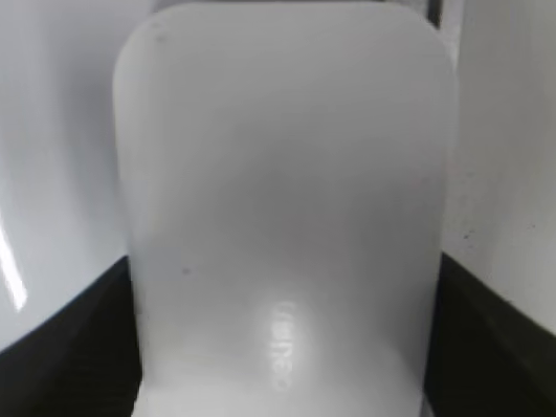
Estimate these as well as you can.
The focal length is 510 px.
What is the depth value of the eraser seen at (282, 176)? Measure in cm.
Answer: about 9.2 cm
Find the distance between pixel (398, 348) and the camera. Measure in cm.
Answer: about 10.6 cm
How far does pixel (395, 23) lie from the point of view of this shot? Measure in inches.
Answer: about 3.3 in
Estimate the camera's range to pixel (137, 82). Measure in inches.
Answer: about 3.4 in
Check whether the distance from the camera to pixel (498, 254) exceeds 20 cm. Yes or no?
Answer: no
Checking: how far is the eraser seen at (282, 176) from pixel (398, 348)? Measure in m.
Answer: about 0.044 m
